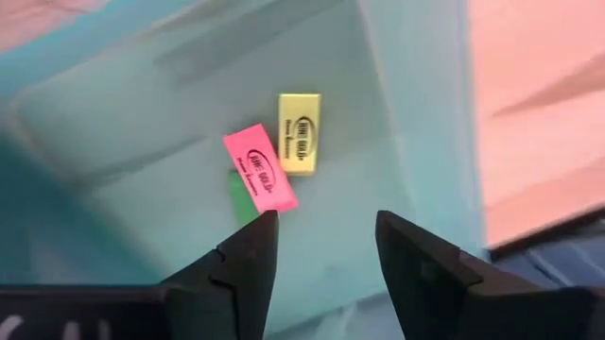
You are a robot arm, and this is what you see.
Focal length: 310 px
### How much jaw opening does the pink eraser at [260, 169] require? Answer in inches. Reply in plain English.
Edge to edge, the pink eraser at [260, 169] spans 0.9 inches.

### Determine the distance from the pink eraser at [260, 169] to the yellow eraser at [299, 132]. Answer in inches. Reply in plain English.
Measured in 3D, the distance from the pink eraser at [260, 169] to the yellow eraser at [299, 132] is 1.1 inches.

